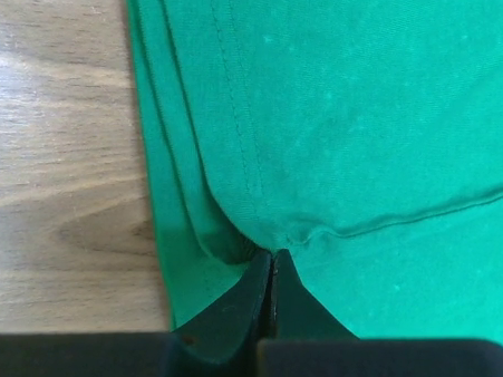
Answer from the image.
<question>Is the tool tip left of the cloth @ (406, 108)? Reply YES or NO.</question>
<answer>YES</answer>
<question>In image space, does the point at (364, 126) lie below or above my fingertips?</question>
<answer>above</answer>
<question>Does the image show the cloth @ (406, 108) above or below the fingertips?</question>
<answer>above</answer>
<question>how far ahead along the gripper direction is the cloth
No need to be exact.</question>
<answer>60mm</answer>
